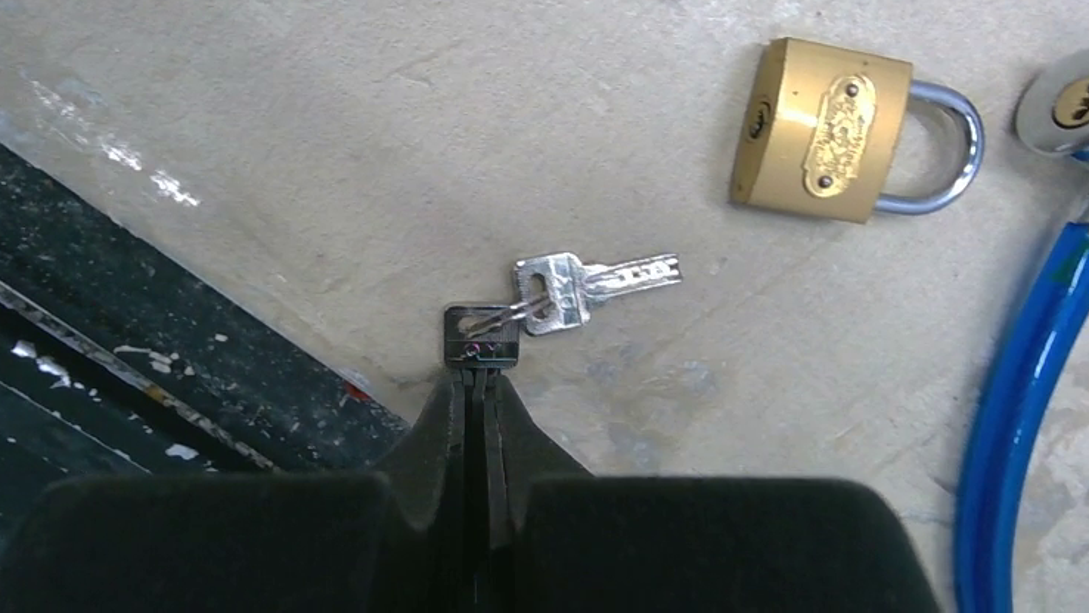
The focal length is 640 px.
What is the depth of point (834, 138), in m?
0.138
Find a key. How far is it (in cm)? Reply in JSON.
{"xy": [580, 287], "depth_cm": 15.1}
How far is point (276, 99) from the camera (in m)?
0.136
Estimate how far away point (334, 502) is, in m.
0.033
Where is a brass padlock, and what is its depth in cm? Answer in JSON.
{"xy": [827, 107], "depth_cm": 13.7}
